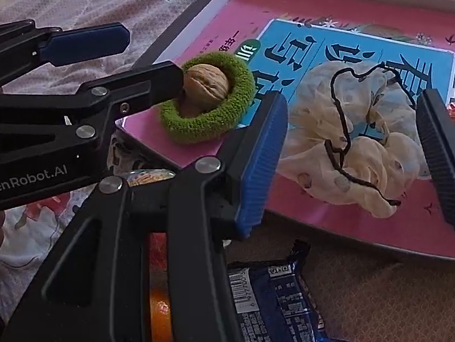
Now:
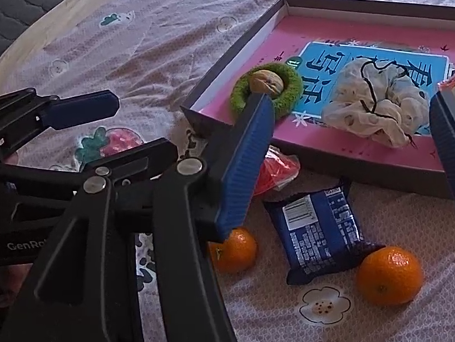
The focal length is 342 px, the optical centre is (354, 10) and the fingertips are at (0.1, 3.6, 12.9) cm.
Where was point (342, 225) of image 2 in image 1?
[292, 320]
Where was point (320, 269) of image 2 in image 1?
out of view
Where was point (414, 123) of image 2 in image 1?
[405, 177]
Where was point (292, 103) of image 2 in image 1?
[238, 115]
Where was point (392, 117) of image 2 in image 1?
[372, 180]
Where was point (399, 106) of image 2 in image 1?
[383, 147]
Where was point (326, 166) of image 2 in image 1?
[275, 223]
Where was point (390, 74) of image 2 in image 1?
[374, 84]
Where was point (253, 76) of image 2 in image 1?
[189, 73]
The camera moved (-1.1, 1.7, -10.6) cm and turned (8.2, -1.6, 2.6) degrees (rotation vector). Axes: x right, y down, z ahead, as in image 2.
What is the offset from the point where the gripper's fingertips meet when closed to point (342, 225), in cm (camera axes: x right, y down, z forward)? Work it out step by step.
In image 1: (292, 320)
Lens distortion: too large to triangulate
Estimated depth ≈ 19.3 cm
Right of the camera ≈ -0.8 cm
Down from the camera ≈ 14.1 cm
Offset = (right, down, depth) − fingertips = (-0.8, 14.1, 19.3) − (0.1, 3.6, 12.9) = (-0.9, 10.5, 6.4) cm
Between the fingers? no
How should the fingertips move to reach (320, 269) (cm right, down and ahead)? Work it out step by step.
In image 1: out of view, so can't triangulate
Estimated depth ≈ 17.4 cm
Right of the camera ≈ -2.2 cm
Down from the camera ≈ 16.7 cm
Offset = (right, down, depth) − fingertips = (-2.2, 16.7, 17.4) − (0.1, 3.6, 12.9) = (-2.3, 13.1, 4.5) cm
Between the fingers? no
